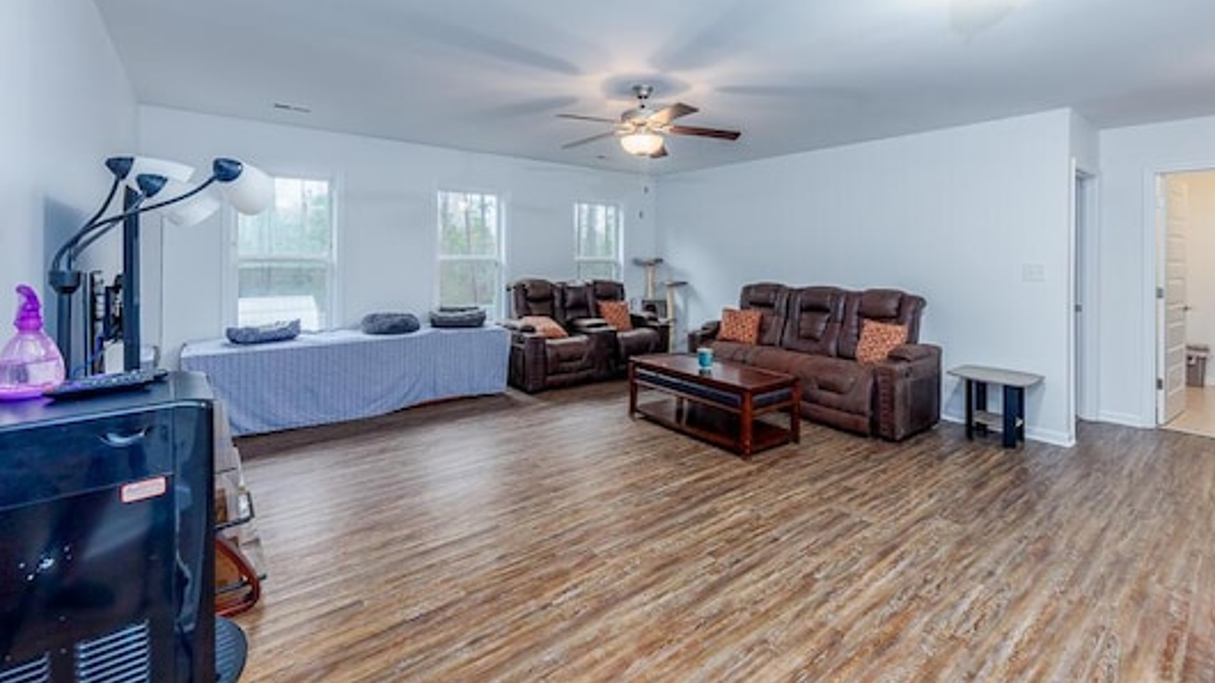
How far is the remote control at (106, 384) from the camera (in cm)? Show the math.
Opposite edges: (44, 393), (166, 375)
Real size across the view ≈ 22.5 cm
Apparent size = sqrt((166 - 44)^2 + (393 - 375)^2) = 123 px
Focal length ≈ 590 px
Distance = focal length * real size / apparent size = 590 * 22.5 / 123 = 107.9 cm
